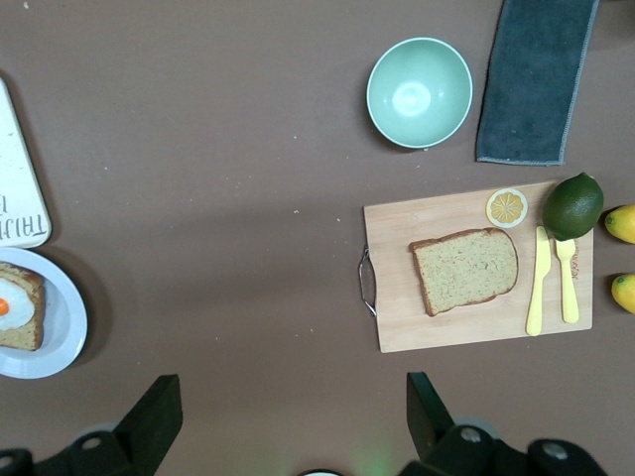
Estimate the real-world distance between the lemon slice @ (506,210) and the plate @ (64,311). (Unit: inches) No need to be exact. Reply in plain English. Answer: Between the lemon slice @ (506,210) and the plate @ (64,311), the distance is 28 inches.
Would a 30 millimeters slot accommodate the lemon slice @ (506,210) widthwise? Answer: No.
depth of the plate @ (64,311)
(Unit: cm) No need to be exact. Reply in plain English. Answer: Looking through the camera, the plate @ (64,311) is about 61 centimeters away.
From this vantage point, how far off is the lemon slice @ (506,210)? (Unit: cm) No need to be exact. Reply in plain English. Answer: Relative to the camera, the lemon slice @ (506,210) sits at a depth of 56 centimeters.
